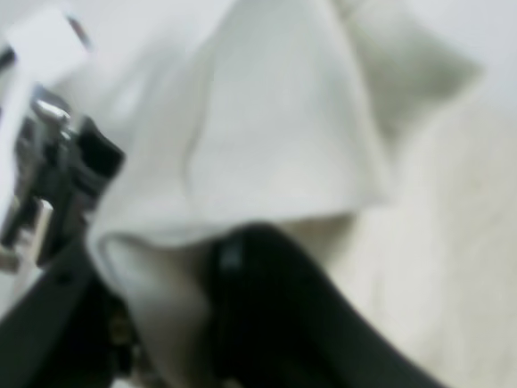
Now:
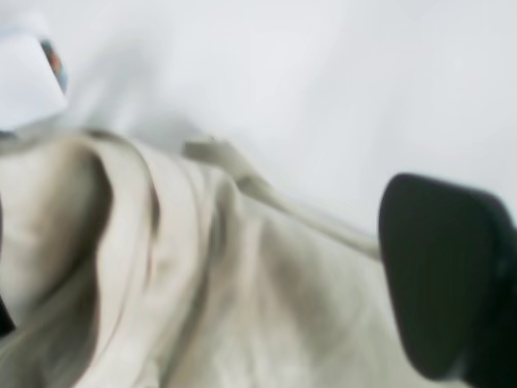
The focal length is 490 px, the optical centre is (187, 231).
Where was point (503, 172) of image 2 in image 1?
out of view
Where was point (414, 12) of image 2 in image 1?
out of view
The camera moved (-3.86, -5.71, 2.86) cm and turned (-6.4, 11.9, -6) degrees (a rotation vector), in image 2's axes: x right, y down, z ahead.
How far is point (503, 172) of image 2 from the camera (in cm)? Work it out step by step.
Same point in image 1: out of view, so can't triangulate
Depth ~ 27.0 cm
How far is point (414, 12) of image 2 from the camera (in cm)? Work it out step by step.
Same point in image 1: out of view, so can't triangulate
Depth ~ 30.4 cm
